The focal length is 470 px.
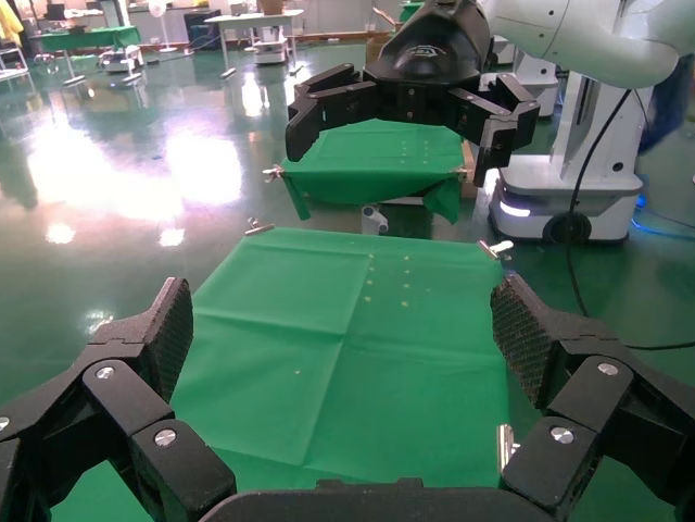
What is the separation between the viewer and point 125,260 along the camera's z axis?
222.3 centimetres

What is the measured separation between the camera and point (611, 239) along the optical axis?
249.6 centimetres

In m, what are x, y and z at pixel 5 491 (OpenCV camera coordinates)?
(-0.057, 0.039, 0.074)

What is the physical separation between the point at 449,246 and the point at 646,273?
58.80 inches

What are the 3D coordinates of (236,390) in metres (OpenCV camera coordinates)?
(-0.178, 0.207, 0.737)

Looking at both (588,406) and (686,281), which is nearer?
(588,406)

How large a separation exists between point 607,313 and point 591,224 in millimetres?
697

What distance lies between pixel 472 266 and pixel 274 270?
44.4 cm

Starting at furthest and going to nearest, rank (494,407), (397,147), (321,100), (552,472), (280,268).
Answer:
(397,147) → (280,268) → (494,407) → (321,100) → (552,472)

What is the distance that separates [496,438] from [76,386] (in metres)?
0.692

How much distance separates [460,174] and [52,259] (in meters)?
1.949

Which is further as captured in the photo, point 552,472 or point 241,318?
point 241,318

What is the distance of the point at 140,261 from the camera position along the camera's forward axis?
222.6 cm

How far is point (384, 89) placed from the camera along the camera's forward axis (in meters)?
0.324

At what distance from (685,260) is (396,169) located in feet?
5.126

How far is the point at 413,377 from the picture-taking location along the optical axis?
0.788 metres

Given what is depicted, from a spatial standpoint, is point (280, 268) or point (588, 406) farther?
point (280, 268)

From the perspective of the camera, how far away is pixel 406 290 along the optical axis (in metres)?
0.996

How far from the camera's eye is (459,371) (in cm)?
80.4

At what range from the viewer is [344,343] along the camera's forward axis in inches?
33.44

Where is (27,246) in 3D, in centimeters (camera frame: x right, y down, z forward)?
(-166.1, -7.6, 232.0)

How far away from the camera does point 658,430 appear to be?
101 millimetres

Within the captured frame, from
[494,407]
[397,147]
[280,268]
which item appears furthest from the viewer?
[397,147]
